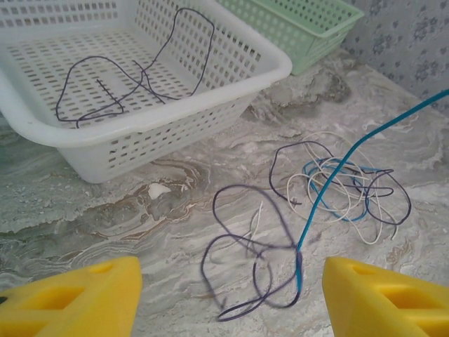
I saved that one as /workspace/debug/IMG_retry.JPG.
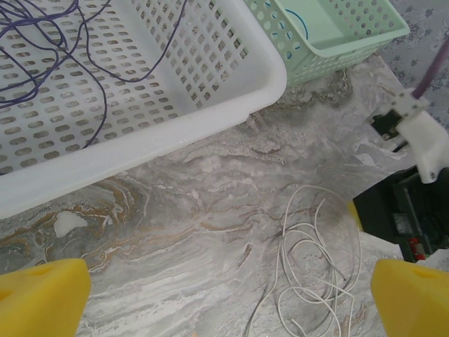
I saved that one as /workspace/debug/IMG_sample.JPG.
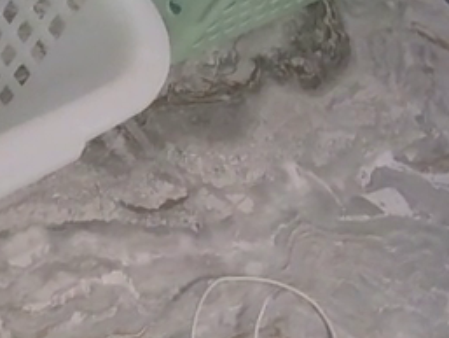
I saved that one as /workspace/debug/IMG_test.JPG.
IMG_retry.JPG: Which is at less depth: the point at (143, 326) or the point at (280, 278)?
the point at (143, 326)
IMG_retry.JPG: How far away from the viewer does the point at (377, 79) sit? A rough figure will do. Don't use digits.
fifty-eight centimetres
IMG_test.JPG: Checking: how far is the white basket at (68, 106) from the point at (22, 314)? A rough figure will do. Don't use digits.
eleven centimetres
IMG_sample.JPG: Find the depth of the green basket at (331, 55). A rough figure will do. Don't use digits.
thirty centimetres
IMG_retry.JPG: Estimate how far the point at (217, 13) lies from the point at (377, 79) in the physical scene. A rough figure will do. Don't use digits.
forty-one centimetres
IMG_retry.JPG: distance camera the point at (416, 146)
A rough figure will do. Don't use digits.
forty-five centimetres
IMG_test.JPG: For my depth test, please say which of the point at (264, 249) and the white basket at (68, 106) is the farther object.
the point at (264, 249)
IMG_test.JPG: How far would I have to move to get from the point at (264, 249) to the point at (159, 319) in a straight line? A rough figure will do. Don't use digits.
eight centimetres
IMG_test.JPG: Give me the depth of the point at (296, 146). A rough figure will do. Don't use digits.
forty-two centimetres
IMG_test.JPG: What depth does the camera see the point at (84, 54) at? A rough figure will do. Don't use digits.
twenty-five centimetres
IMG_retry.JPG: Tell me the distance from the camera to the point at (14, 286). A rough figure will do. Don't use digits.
twenty centimetres
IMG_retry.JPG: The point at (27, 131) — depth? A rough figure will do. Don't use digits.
sixteen centimetres
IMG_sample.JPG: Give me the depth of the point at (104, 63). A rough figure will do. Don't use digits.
twenty-seven centimetres
